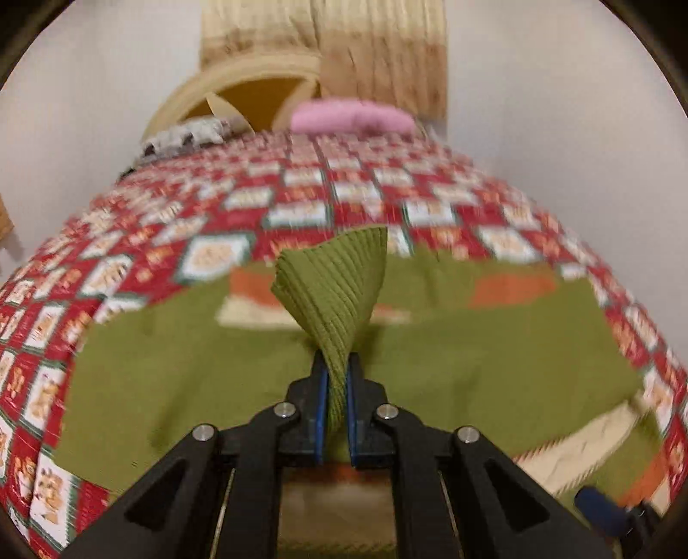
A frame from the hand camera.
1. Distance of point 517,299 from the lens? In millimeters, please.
The range from the camera to point 517,299 is 208 mm.
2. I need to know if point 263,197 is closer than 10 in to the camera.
no
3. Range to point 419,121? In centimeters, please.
The camera sees point 419,121 at a depth of 131.5 cm.
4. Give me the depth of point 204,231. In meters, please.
From the viewpoint of this photo, point 204,231 is 0.314 m away.
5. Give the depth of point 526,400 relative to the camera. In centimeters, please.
Along the camera's viewing axis, point 526,400 is 13.2 cm out.
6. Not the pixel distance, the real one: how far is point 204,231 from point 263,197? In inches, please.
The estimated distance from point 263,197 to point 204,231 is 5.1 in.
